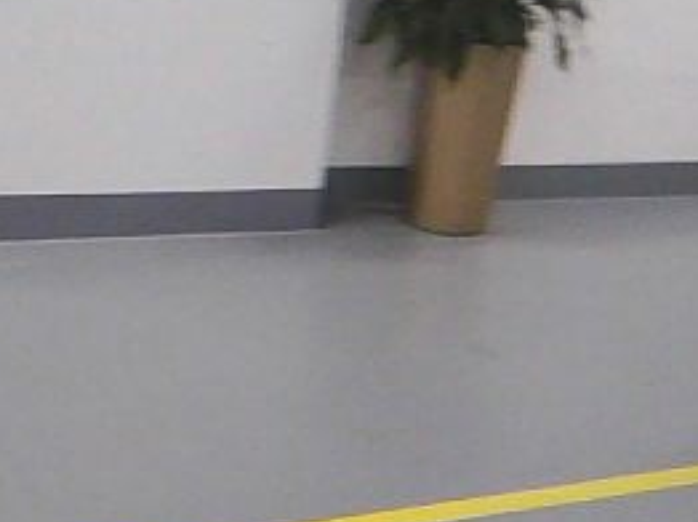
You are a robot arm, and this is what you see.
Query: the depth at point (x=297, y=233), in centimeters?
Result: From the lens, point (x=297, y=233) is about 344 cm away.
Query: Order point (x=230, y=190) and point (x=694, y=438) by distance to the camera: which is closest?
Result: Point (x=230, y=190) and point (x=694, y=438) differ in depth, and the closer of them is point (x=694, y=438).
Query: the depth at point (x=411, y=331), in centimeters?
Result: Point (x=411, y=331) lies at roughly 285 cm from the camera.
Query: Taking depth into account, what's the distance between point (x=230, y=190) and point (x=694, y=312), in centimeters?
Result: The 3D distance between point (x=230, y=190) and point (x=694, y=312) comes to 118 cm.
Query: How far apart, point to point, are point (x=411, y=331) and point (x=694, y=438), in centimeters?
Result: The distance separating point (x=411, y=331) and point (x=694, y=438) is roughly 66 cm.
